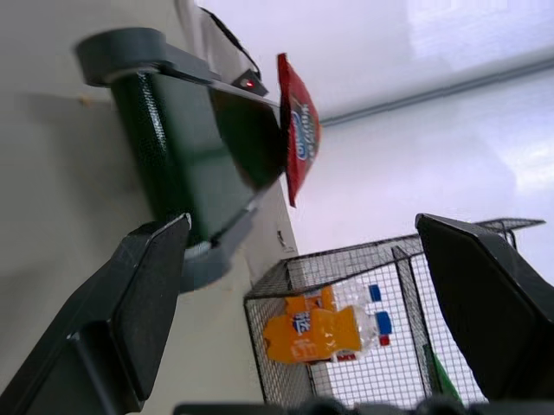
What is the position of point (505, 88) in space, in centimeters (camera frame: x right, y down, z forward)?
(53.3, -28.0, 78.5)

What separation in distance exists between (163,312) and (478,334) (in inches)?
2.86

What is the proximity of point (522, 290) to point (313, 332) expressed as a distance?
1.213 feet

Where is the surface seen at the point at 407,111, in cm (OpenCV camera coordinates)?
(31.4, -23.6, 82.2)

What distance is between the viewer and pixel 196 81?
0.528 feet

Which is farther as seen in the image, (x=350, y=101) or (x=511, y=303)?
(x=350, y=101)

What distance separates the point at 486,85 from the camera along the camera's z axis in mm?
789

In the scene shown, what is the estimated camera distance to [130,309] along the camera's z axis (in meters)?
0.064

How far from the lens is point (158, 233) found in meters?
0.083

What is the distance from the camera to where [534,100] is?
2.568 feet

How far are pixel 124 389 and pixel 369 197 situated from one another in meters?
0.859

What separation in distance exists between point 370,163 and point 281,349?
1.868 feet

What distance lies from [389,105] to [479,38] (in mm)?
236

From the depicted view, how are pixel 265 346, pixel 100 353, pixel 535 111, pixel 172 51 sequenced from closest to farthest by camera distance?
pixel 100 353 < pixel 172 51 < pixel 265 346 < pixel 535 111

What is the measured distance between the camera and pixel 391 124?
0.833m

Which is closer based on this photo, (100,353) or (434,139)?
(100,353)

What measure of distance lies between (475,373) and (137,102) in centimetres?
13.7

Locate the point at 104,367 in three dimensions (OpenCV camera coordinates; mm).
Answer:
(-31, 29, 61)

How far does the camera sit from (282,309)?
18.75 inches

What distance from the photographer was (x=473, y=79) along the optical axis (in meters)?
0.789

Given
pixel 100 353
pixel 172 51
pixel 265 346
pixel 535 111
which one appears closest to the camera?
pixel 100 353

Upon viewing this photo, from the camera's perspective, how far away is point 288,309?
17.19 inches

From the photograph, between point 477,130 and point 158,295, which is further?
point 477,130
